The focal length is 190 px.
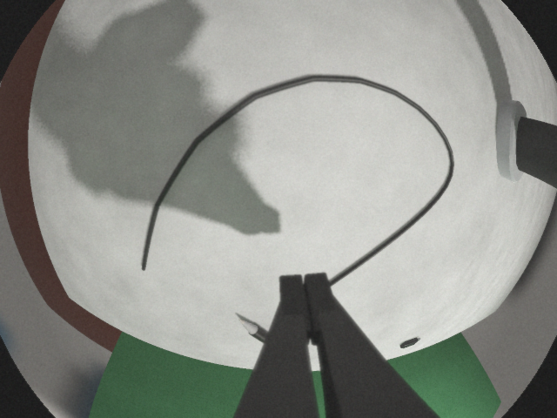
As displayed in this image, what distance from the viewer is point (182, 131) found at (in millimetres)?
80

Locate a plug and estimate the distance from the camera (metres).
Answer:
[409, 342], 0.203 metres

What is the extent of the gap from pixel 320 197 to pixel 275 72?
0.07 metres

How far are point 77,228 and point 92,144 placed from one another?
0.08 m

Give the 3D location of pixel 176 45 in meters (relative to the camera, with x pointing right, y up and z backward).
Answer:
(-0.051, 0.082, -0.060)

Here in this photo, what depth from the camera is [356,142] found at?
0.288 ft

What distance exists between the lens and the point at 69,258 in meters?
0.11

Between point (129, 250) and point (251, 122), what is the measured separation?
121 millimetres

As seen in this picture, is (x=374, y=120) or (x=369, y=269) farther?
(x=369, y=269)

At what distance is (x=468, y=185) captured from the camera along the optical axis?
0.10 meters

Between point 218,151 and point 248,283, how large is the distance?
8.6 cm

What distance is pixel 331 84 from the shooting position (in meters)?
0.07

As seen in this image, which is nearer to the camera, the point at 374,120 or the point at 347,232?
the point at 374,120

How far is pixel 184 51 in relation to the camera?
0.06 metres

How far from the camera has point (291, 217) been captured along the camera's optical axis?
10.2cm

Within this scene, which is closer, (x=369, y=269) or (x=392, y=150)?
(x=392, y=150)

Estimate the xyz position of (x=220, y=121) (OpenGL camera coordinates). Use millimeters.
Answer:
(-26, 40, -77)

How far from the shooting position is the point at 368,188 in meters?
0.10
